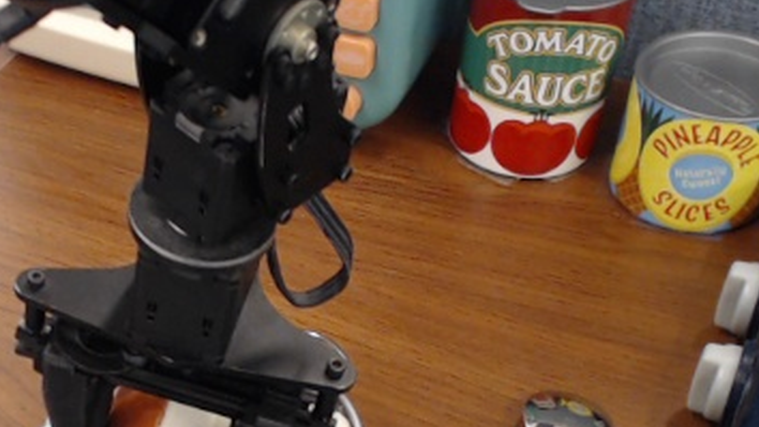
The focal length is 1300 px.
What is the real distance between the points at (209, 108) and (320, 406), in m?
0.10
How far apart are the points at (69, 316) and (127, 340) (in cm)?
1.9
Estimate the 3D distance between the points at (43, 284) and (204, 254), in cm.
6.8
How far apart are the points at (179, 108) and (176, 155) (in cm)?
1.3
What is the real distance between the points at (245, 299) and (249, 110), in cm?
7.7
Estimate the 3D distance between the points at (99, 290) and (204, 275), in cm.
4.8
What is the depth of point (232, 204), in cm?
32.4
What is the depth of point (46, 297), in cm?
37.8
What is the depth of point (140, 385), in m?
0.40
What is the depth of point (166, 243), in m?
0.33
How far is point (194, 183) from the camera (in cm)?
32.4
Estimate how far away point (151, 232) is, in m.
0.34
